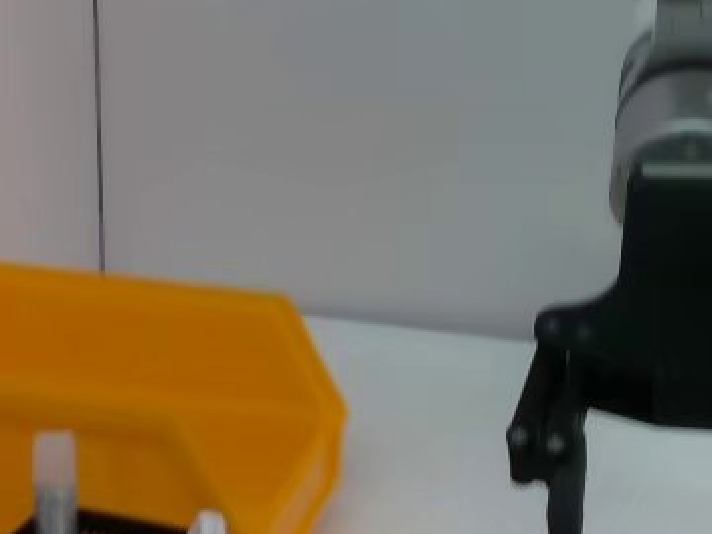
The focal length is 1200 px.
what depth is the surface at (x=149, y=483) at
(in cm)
50.3 centimeters
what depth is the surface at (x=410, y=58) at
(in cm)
83.5 centimeters
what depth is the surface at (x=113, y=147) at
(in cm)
90.0 centimeters
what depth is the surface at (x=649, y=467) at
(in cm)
69.4 centimeters
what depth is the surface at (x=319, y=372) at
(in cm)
61.1 centimeters
